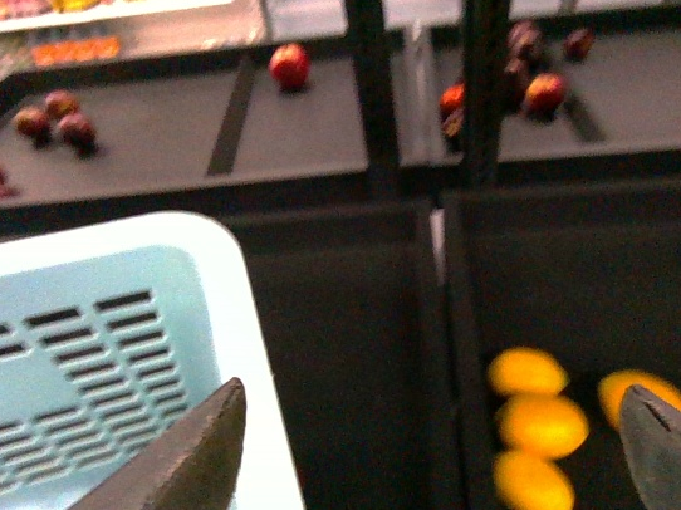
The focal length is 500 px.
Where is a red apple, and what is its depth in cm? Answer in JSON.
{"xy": [289, 62], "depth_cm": 122.0}
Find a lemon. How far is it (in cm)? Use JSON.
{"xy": [519, 369], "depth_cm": 55.1}
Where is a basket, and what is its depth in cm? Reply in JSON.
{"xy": [122, 319], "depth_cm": 23.8}
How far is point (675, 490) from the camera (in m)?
0.083
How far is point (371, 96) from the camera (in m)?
0.688
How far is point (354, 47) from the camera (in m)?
0.642
